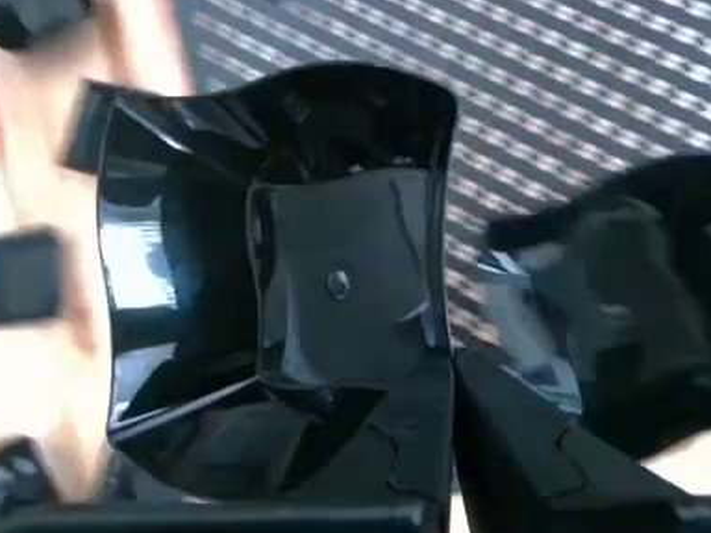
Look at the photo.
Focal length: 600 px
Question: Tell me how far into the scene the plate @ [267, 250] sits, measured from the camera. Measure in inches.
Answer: The camera is 5.2 inches from the plate @ [267, 250].

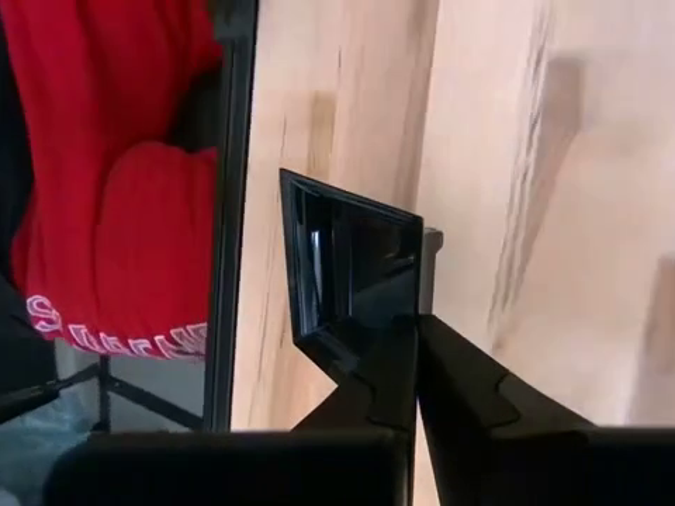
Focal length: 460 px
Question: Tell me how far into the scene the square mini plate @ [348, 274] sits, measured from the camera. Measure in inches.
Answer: The camera is 5.4 inches from the square mini plate @ [348, 274].

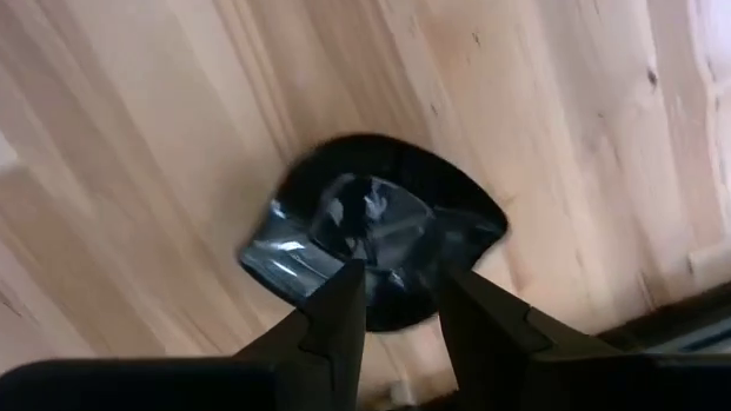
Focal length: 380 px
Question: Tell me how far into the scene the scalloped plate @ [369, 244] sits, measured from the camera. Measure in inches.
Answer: The camera is 6.8 inches from the scalloped plate @ [369, 244].

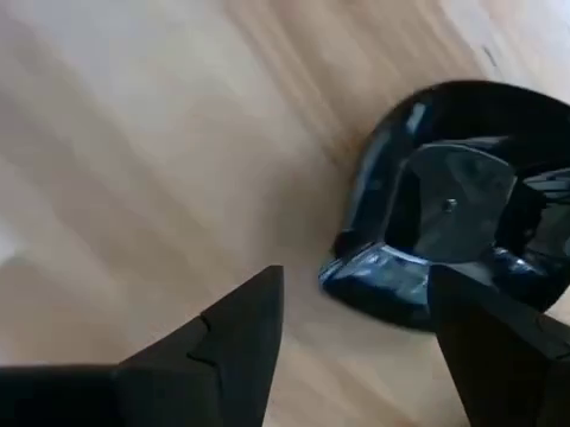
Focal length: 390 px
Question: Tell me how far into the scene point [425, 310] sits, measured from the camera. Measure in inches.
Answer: The camera is 5.4 inches from point [425, 310].

